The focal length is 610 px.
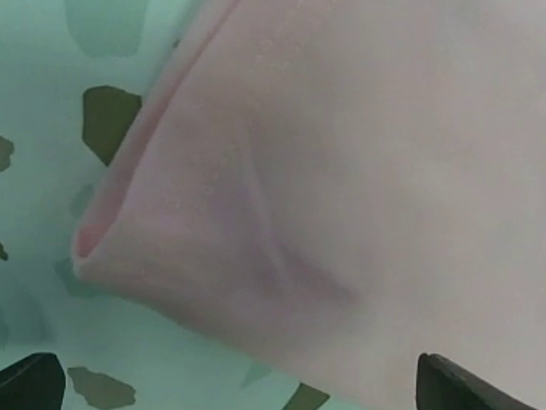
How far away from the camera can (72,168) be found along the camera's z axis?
139 millimetres

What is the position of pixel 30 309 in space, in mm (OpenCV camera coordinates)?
(-61, 26, 150)

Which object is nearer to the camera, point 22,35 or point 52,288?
point 22,35

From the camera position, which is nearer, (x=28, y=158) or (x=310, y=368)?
(x=28, y=158)

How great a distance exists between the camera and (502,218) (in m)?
0.171

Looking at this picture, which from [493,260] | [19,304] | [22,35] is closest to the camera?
[22,35]

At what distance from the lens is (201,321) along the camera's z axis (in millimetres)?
162

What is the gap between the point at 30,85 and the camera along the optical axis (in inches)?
5.15

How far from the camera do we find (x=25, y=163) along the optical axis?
0.448 ft

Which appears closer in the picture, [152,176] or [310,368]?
[152,176]

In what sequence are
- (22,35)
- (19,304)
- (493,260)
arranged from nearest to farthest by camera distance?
(22,35) < (19,304) < (493,260)

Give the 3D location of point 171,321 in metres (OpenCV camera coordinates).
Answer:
(-0.027, 0.031, 0.160)

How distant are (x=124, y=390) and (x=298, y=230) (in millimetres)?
66

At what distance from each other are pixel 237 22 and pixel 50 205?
0.194ft

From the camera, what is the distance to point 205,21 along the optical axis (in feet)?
0.439

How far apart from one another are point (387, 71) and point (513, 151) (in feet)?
0.144

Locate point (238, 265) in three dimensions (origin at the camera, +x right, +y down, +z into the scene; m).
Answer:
(-0.009, 0.016, 0.158)

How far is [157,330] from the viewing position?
0.527 ft

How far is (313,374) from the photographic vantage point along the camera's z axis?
0.585ft

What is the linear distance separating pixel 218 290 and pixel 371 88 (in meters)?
0.064

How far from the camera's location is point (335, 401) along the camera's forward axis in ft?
0.606

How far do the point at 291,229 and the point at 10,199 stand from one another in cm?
6.8
